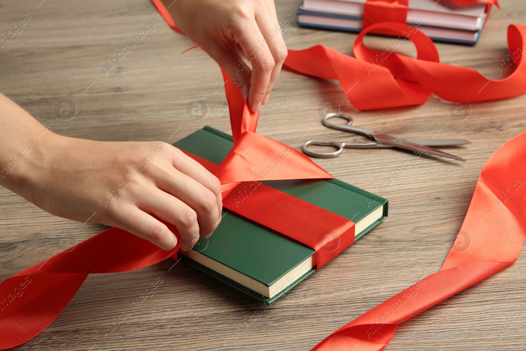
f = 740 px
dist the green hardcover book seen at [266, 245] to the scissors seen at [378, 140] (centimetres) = 21
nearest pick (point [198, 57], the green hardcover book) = green hardcover book
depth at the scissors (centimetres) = 76
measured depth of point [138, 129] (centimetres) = 82
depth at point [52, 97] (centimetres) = 89
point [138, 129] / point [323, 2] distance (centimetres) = 34
